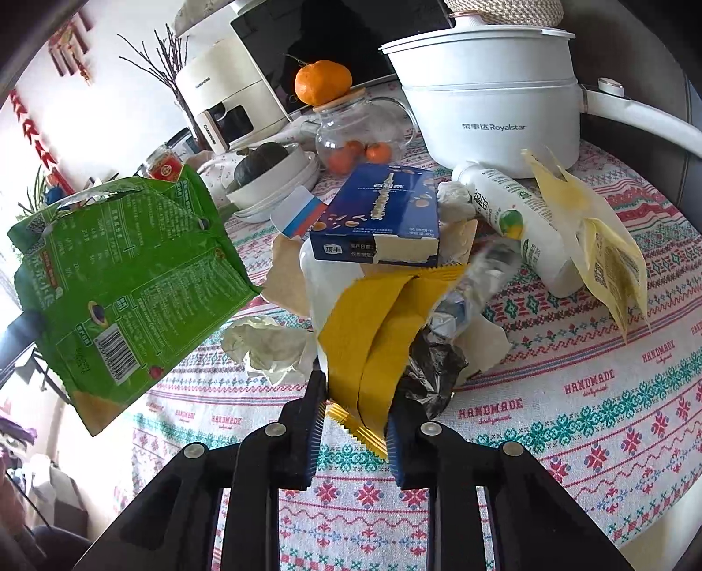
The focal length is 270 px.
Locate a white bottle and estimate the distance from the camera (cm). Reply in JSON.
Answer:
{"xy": [519, 224], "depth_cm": 16.3}

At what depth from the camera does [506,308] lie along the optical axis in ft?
0.562

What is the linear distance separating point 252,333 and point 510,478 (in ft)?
0.542

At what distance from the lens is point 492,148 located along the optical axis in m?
0.221

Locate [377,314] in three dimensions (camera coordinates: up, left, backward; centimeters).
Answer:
(-1.1, -1.0, -10.5)

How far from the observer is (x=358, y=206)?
21.4 cm

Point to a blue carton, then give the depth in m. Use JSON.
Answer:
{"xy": [378, 215], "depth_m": 0.197}

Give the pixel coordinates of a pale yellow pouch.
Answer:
(594, 246)

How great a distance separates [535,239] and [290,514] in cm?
24.7

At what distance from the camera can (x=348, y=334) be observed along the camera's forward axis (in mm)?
109

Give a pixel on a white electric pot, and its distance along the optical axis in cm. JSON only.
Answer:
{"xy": [488, 109], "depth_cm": 19.0}

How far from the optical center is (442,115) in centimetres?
23.1

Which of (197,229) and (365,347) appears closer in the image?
(365,347)

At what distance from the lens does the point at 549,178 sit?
135 millimetres

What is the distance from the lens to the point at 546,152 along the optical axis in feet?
0.657

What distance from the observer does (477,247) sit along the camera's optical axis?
21.7cm

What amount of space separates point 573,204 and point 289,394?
23.6cm

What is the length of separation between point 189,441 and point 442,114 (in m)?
0.417

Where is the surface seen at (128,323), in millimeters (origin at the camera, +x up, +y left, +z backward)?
(-21, 148, -134)

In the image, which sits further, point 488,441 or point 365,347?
point 488,441

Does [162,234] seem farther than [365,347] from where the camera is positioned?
Yes

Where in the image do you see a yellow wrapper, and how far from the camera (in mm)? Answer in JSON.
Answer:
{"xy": [374, 325], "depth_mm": 103}
